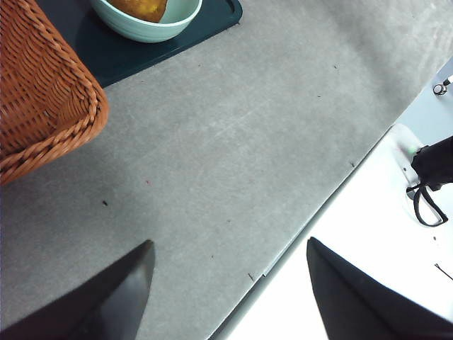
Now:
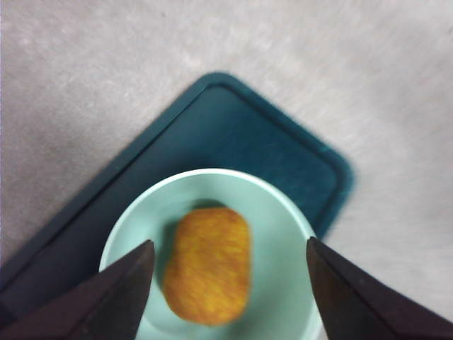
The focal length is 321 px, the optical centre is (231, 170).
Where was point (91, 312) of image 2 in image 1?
on the gripper
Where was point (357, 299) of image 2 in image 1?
on the gripper
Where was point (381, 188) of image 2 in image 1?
[257, 30]
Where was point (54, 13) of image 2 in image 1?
out of view
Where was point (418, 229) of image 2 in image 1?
[272, 56]
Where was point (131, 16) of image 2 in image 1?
out of view
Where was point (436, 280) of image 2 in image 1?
[273, 81]
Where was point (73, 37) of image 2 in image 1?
out of view
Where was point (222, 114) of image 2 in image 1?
out of view
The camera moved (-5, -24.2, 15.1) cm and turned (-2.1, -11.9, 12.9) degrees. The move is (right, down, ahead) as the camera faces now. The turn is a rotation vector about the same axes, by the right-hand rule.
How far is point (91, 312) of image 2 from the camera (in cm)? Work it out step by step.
In image 1: it moves with the camera, so can't triangulate
Depth by eye ≈ 7.8 cm
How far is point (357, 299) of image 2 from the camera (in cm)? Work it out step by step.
In image 1: it moves with the camera, so can't triangulate
Depth by eye ≈ 8.2 cm
